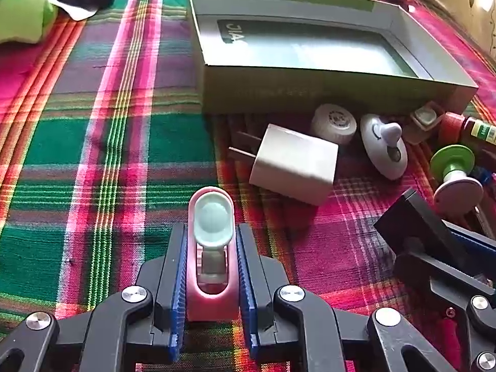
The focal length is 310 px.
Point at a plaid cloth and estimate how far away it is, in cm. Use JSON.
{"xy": [46, 168], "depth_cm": 16.0}
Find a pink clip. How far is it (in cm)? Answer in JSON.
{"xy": [213, 292], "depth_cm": 10.3}
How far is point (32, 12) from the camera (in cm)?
22.2
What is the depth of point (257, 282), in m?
0.087
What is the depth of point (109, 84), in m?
0.208
